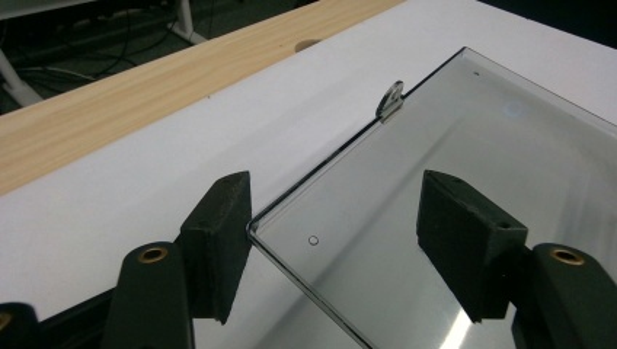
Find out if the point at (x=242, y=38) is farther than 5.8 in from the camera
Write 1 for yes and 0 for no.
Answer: 1
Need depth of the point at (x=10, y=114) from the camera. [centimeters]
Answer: approximately 22.1 cm
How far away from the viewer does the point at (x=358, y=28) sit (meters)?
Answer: approximately 0.328 m
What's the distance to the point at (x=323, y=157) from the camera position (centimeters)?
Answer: approximately 19.8 cm
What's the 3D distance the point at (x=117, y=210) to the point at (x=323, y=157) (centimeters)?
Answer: approximately 11.6 cm
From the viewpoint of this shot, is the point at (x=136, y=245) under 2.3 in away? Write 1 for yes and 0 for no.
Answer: 0
